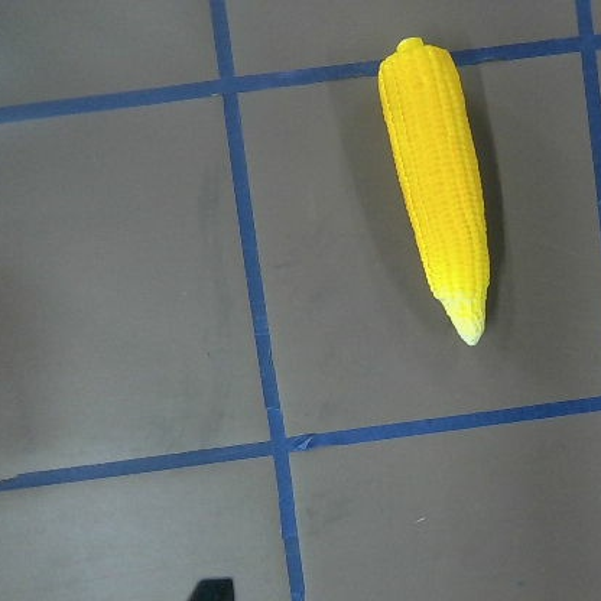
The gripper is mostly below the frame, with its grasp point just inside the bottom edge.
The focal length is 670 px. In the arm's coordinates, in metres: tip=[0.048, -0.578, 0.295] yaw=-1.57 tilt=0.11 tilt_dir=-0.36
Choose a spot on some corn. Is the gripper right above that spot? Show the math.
Corn: at (419, 78)
Where the gripper would land: (391, 435)
Gap right in the image ≈ 0.017 m
Gap up in the image ≈ 0.213 m
Image right, in the arm's axes = (cos(yaw), sin(yaw)) = (cos(-1.57), sin(-1.57)) = (0.001, -1.000)
Image up, in the arm's axes = (-sin(yaw), cos(yaw)) = (1.000, 0.001)
Move = gap right × image right + gap up × image up = 0.017 × (0.001, -1.000) + 0.213 × (1.000, 0.001) = (0.213, -0.017) m
Goal = tip + move = (0.048, -0.578) + (0.213, -0.017) = (0.261, -0.595) m
Length of the move = √(0.213² + (-0.017)²) = 0.214 m
Lined up (within 0.02 m)? 0.214 ≥ 0.02, so no
